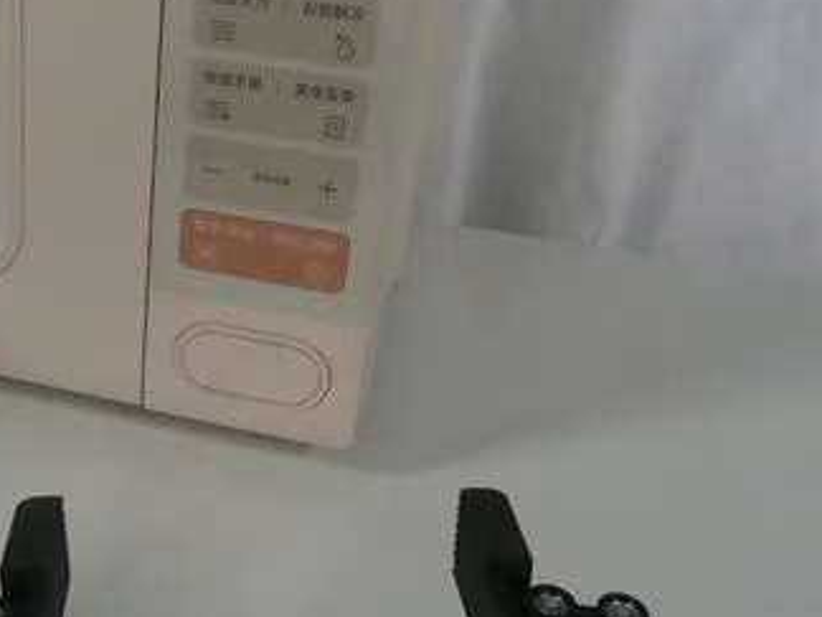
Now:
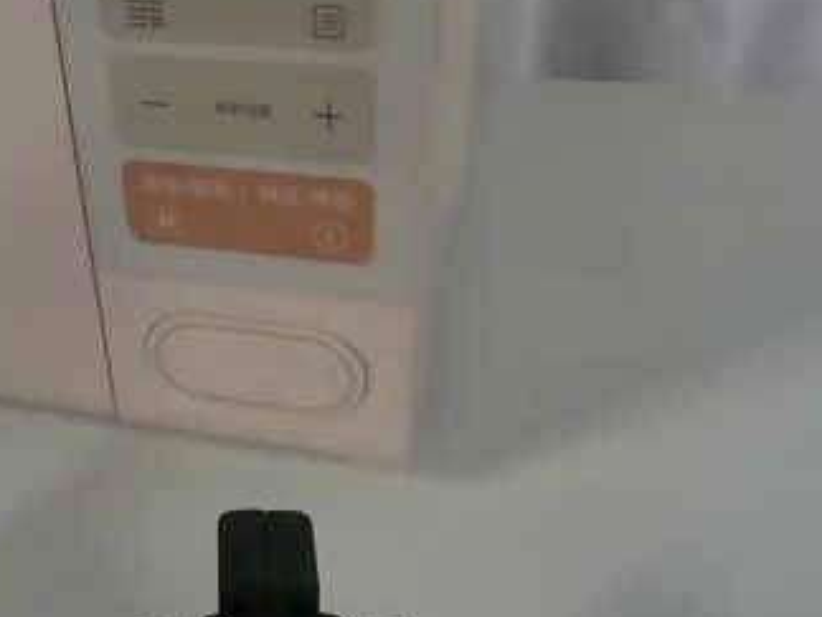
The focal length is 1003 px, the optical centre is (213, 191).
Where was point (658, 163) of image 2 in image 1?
[545, 291]
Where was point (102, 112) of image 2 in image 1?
[176, 173]
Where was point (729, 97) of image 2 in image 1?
[603, 253]
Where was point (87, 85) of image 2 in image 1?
[170, 153]
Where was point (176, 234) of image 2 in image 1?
[212, 263]
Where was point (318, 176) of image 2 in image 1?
[315, 229]
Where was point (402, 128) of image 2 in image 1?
[372, 201]
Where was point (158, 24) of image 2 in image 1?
[225, 118]
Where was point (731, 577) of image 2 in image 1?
[569, 548]
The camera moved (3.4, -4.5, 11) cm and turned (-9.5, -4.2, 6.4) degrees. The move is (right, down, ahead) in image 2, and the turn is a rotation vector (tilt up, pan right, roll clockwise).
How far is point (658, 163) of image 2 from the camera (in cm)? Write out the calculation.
Same point in image 1: (545, 291)
Lens distortion: small
Corrected for the turn = (545, 291) rotated by (9.5, 4.2, -6.4) degrees = (629, 82)
Parallax in y = 82 - 163 = -81 px
Pixels from centre = 82 - 191 = -109 px
Depth = (focal length * move down - pixels from centre * move ahead) / parallax = (1003 * (-4.5) - (-109) * 11) / (-81) = (-4513.5 - (-1199)) / (-81) = -3314.5 / (-81) = 40.9 cm
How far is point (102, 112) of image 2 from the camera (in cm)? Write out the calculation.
Same point in image 1: (176, 173)
Lens distortion: small
Corrected for the turn = (176, 173) rotated by (9.5, 4.2, -6.4) degrees = (238, 5)
Parallax in x = 238 - 102 = 136 px
Pixels from centre = 238 - 213 = 25 px
Depth = (focal length * move right - pixels from centre * move ahead) / parallax = (1003 * 3.4 - 25 * 11) / 136 = (3410.2 - 275) / 136 = 3135.2 / 136 = 23.1 cm
